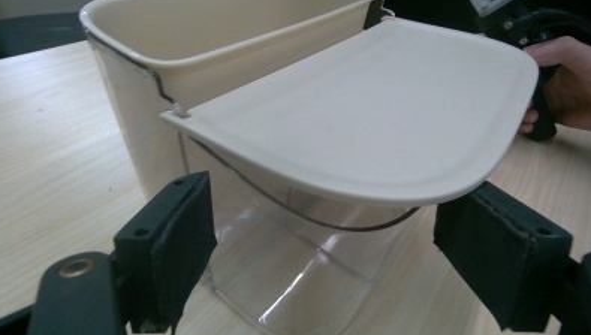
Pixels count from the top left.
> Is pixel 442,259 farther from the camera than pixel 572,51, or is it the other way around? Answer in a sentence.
Pixel 572,51 is further away.
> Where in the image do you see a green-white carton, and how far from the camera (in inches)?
I can't see the green-white carton here.
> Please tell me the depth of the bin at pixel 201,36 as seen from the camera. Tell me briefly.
Close to 7 in.
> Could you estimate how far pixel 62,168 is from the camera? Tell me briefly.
Looks like 10 in.
